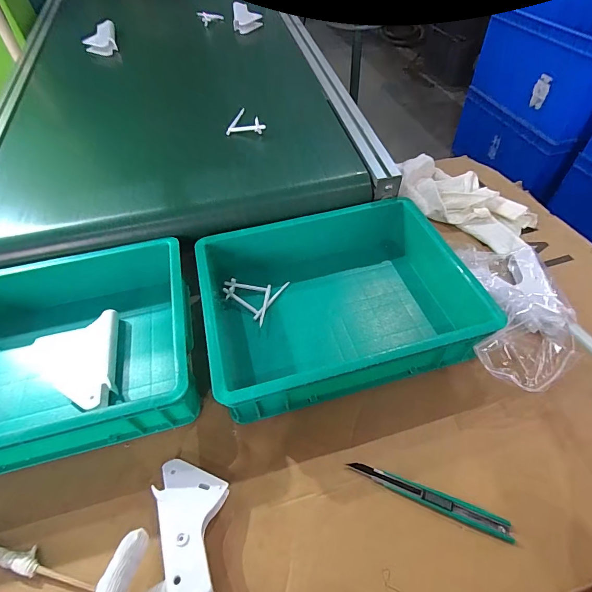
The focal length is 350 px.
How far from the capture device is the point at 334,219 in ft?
1.83

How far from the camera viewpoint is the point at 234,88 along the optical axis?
719mm

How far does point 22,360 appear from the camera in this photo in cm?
47.9

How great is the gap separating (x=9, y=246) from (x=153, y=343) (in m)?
0.23

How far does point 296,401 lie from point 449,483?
0.597ft

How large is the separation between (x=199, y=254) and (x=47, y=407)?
0.27m

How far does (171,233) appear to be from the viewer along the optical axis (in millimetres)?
519

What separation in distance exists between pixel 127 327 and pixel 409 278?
0.43 meters

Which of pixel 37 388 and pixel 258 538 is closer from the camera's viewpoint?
pixel 258 538

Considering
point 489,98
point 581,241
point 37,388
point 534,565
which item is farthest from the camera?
point 489,98

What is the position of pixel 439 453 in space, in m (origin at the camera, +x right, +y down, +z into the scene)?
(0.158, 0.173, 0.385)

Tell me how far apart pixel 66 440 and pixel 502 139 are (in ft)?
6.85

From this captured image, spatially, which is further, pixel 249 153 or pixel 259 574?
pixel 249 153

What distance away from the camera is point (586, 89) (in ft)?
4.40

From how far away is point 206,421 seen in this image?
426mm

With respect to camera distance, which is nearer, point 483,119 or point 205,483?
point 205,483

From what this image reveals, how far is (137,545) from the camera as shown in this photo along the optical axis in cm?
31.5

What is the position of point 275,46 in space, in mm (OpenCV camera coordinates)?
(-47, -565, 792)

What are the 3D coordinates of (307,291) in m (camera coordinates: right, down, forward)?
(0.018, -0.008, 0.550)

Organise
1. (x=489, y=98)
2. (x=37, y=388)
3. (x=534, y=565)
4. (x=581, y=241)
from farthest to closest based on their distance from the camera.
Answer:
1. (x=489, y=98)
2. (x=581, y=241)
3. (x=37, y=388)
4. (x=534, y=565)

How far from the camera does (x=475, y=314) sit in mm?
439

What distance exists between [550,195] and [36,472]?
198.5 cm

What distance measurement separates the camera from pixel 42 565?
33.6 cm
